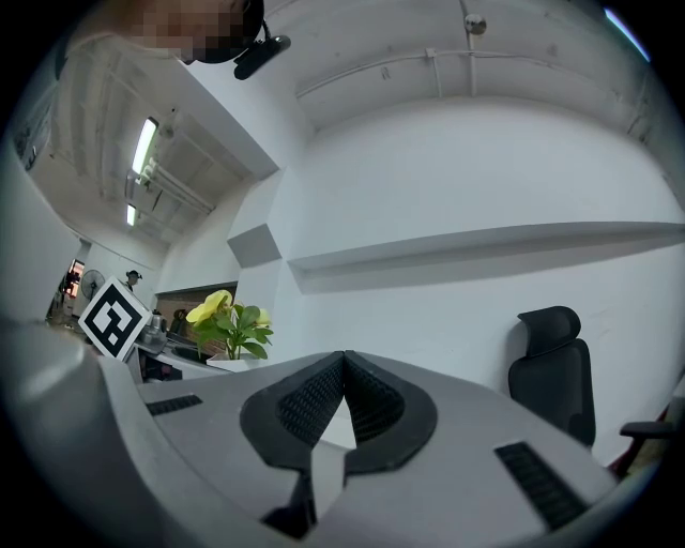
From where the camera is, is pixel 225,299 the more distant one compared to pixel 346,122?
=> No.
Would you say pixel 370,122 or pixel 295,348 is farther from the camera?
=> Pixel 370,122.
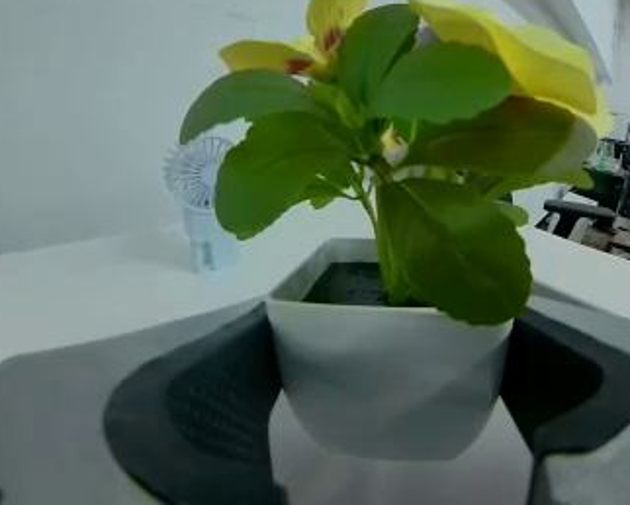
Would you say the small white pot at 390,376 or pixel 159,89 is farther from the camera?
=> Pixel 159,89.
